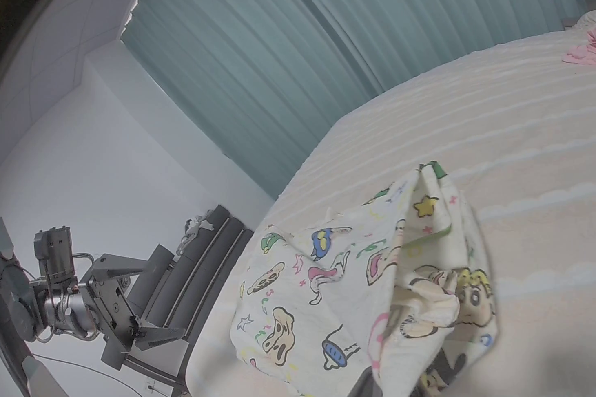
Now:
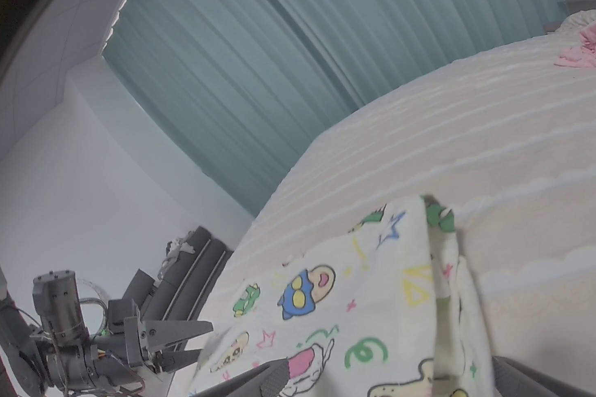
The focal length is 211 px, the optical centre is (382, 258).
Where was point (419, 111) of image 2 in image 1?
[438, 99]
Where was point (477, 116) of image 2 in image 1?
[487, 104]
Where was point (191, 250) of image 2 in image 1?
[211, 228]
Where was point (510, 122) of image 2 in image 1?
[513, 110]
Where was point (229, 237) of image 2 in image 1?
[247, 216]
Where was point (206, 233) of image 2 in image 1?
[225, 212]
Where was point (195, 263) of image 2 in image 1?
[214, 240]
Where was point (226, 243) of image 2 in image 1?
[244, 222]
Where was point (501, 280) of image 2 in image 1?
[493, 211]
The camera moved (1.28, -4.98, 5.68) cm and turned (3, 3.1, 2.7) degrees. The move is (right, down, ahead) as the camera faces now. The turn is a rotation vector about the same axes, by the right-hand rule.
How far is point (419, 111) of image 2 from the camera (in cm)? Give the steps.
Match in image 1: (438, 99)
Lens distortion: too large to triangulate
Depth ≈ 41.8 cm
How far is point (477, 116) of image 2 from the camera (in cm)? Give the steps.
Match in image 1: (487, 104)
Lens distortion: too large to triangulate
Depth ≈ 26.6 cm
